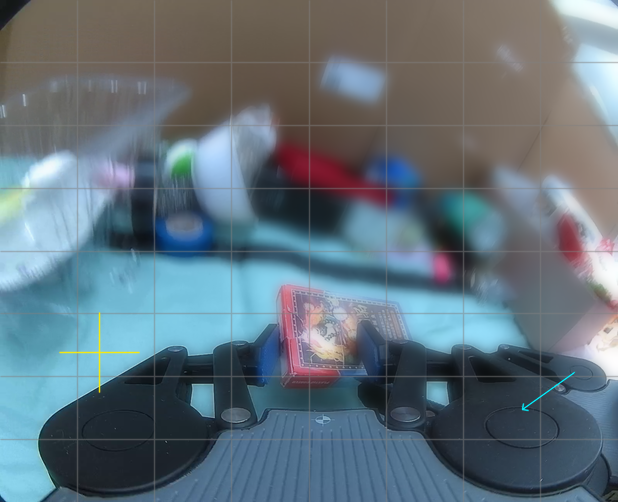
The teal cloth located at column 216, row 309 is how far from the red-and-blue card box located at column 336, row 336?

Roughly 113 mm.

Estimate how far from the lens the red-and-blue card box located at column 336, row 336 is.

Roughly 142 mm.

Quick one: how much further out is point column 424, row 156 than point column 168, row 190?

Roughly 163 mm.

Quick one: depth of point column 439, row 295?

Roughly 335 mm.

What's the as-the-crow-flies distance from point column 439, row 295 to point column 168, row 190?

Roughly 329 mm.

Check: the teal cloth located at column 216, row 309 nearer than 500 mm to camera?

Yes.

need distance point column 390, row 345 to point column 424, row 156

Roughly 390 mm.

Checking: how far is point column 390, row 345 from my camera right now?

Roughly 109 mm.

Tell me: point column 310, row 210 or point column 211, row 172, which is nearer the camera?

Point column 211, row 172.

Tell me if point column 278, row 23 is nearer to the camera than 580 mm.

Yes.

